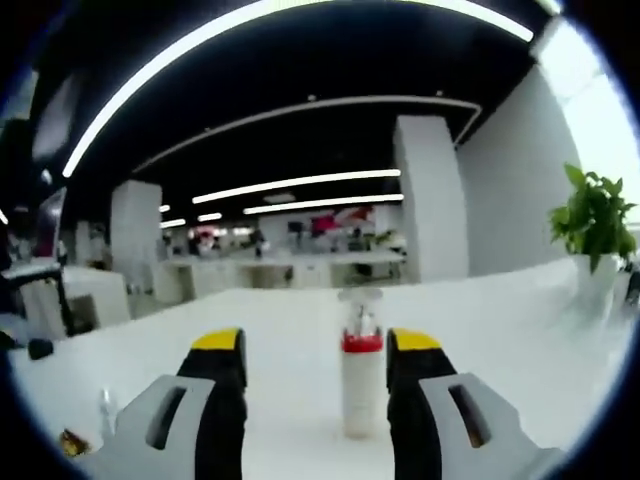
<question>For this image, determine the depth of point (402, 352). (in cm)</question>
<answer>7.6 cm</answer>
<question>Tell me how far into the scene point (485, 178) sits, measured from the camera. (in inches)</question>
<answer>96.3 in</answer>
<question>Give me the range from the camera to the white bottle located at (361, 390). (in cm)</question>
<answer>14.9 cm</answer>
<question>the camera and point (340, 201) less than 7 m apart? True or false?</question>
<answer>True</answer>
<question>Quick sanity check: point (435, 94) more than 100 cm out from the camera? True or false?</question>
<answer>True</answer>
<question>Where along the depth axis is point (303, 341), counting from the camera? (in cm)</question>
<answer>42.1 cm</answer>
